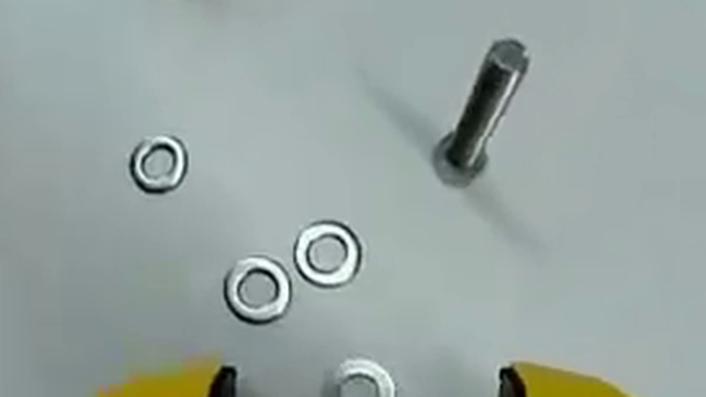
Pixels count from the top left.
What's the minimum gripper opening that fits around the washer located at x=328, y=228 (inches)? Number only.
0.8
